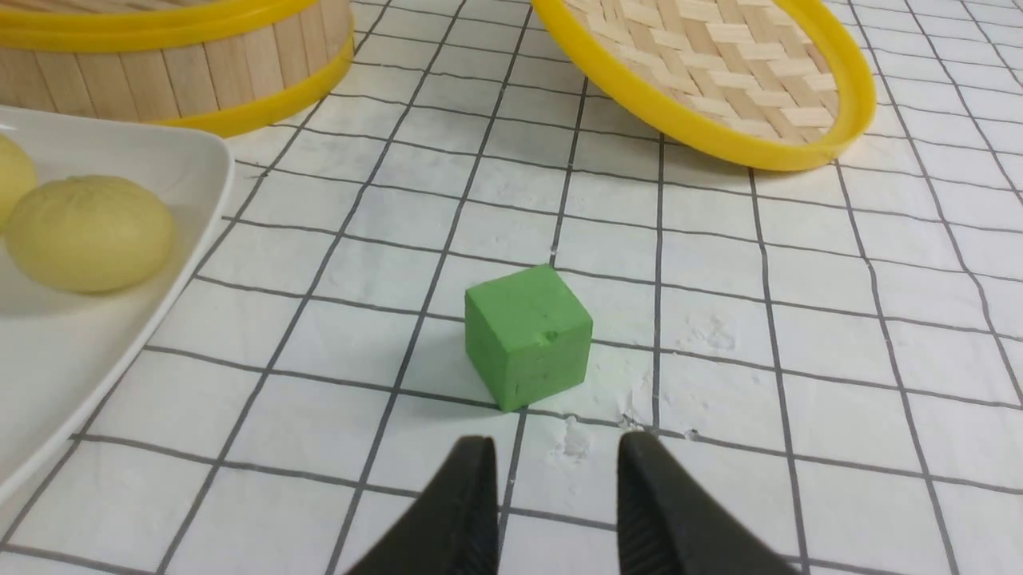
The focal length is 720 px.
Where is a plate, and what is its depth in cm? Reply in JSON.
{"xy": [192, 160], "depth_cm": 32.9}
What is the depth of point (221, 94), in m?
0.365
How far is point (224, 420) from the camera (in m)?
0.257
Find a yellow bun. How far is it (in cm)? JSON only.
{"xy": [90, 232], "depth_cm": 26.0}
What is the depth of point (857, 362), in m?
0.292
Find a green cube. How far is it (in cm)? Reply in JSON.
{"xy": [527, 335], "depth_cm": 24.6}
